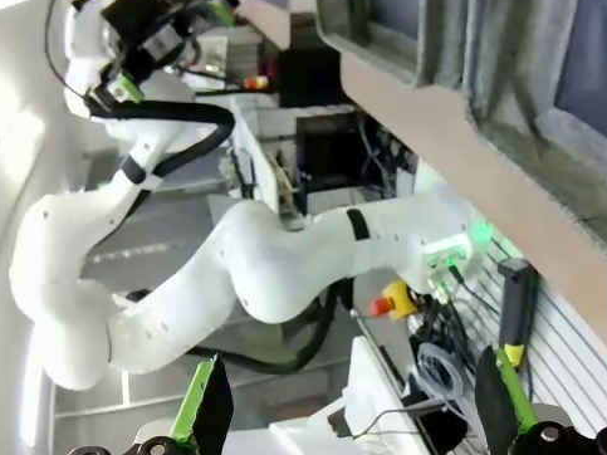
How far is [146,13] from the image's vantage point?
39.2cm

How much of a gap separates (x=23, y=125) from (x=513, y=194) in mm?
4189

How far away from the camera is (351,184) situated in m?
2.878

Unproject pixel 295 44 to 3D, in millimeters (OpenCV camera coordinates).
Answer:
(-30, -661, 1582)

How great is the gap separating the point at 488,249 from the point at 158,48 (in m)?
0.550

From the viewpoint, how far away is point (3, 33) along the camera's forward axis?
10.154ft

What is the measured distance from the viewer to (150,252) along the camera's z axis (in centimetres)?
425.0

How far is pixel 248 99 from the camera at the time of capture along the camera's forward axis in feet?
8.129

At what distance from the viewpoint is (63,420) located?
269.3cm

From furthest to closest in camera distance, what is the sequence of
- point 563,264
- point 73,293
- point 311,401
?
1. point 311,401
2. point 73,293
3. point 563,264

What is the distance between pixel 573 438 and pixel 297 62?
1674 millimetres

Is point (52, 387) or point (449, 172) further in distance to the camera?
point (52, 387)

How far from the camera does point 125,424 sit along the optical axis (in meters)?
2.746

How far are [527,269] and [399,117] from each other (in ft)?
0.921

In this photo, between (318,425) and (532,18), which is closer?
(532,18)

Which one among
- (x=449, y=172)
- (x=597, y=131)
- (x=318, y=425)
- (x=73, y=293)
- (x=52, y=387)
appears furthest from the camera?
(x=52, y=387)

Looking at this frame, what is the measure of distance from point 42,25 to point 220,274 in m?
4.994

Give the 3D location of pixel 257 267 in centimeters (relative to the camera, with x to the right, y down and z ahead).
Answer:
(-6.5, 5.5, 64.1)

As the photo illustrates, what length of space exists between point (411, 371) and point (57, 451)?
2.608 meters

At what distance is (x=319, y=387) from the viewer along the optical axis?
3818 mm

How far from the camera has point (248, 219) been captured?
691 millimetres

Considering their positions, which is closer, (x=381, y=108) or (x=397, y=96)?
(x=397, y=96)

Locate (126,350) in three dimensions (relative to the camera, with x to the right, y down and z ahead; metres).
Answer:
(-0.279, 0.190, 0.670)
